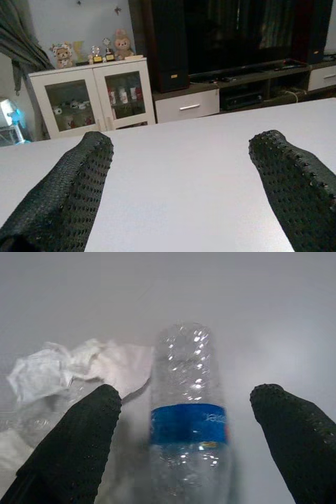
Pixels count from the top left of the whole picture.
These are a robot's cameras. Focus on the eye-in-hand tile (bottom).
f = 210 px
The depth of the spot at (x=308, y=482) is 2.5 inches.
Judging by eye, the blue-labelled bottle at (x=188, y=409) is 5.7 inches from the camera.
As for the spot at (x=277, y=413) and the spot at (x=183, y=415), the farther away is the spot at (x=183, y=415).
distance from the blue-labelled bottle at (x=188, y=409) to the spot at (x=323, y=467) is roughly 3.6 inches
Seen from the camera, the spot at (x=323, y=467) lies at a depth of 2.4 inches.
The distance between the lens and the spot at (x=165, y=423) is 5.8 inches.
